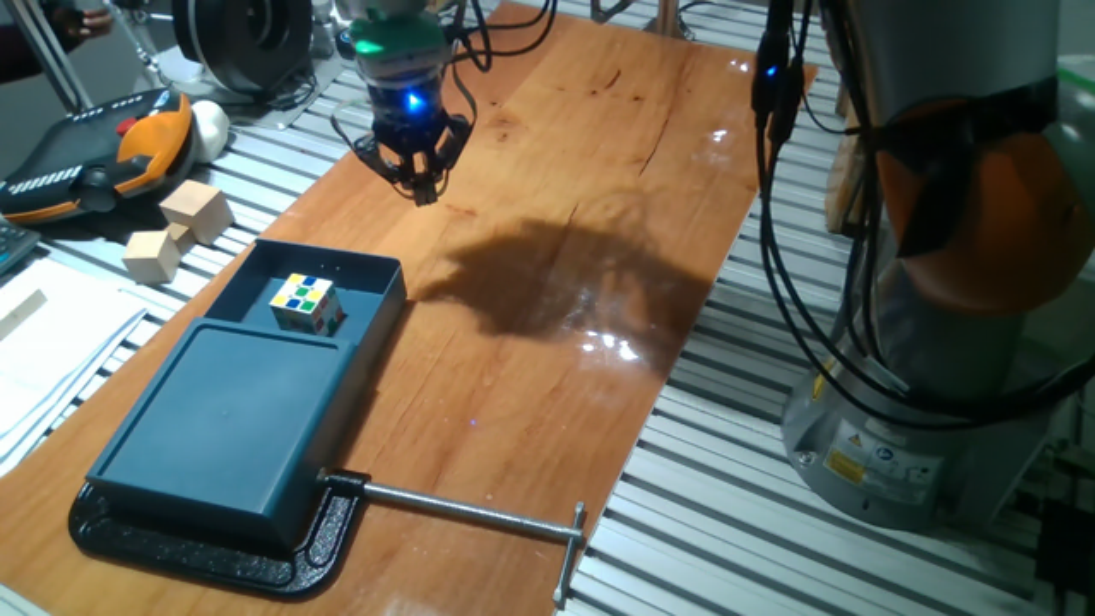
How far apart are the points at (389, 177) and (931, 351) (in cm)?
57.9
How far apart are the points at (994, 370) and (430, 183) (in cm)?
60.4
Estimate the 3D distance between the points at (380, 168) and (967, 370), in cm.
61.3
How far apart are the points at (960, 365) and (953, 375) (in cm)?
1.0
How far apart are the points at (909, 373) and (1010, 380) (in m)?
0.082
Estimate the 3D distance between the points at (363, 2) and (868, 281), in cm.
51.7
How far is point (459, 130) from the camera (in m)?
0.880
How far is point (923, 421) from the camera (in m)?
0.671
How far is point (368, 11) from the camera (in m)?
0.713
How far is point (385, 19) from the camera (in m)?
0.720
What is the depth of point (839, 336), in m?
0.718
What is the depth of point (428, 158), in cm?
88.2
